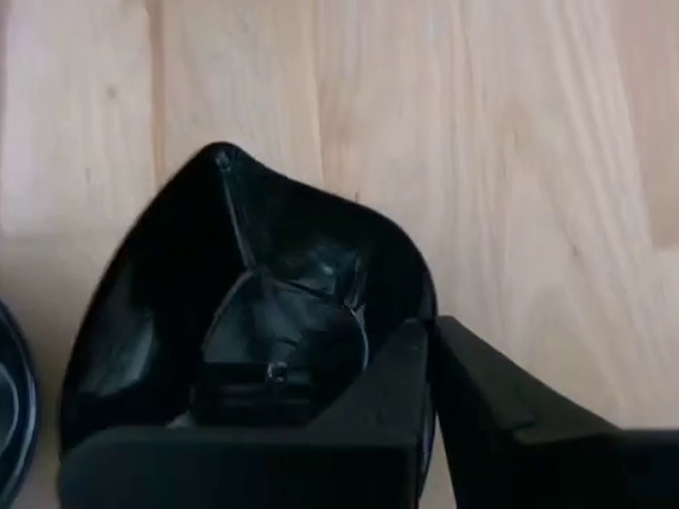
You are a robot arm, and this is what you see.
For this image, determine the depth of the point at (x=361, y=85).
Maybe 5.5 inches.
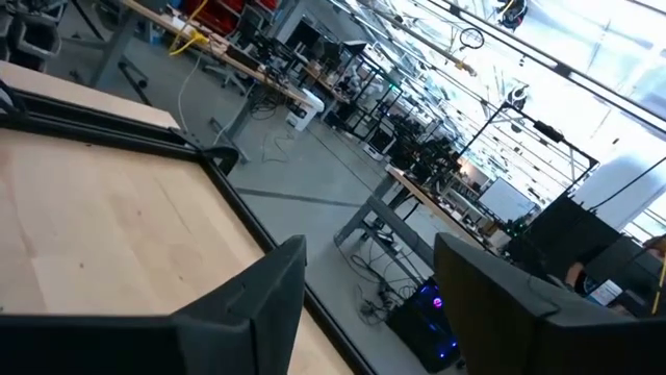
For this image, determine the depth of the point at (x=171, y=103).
Maybe 111.1 inches.
